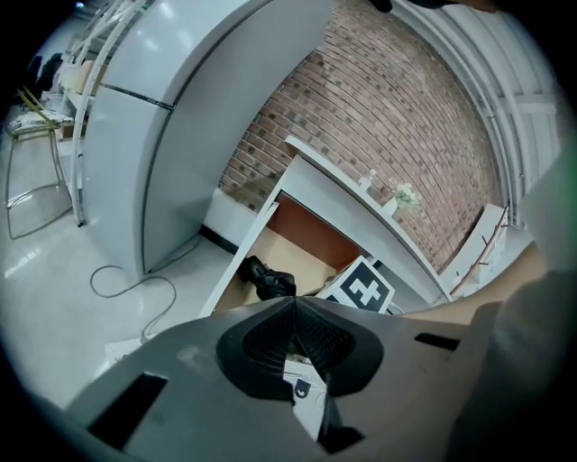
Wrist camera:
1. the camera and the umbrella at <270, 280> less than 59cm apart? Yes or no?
yes
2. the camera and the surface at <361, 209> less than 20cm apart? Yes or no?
no
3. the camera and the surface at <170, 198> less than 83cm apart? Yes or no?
yes
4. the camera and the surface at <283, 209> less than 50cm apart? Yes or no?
yes
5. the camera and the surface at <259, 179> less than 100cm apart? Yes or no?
yes
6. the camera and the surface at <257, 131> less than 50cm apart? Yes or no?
no
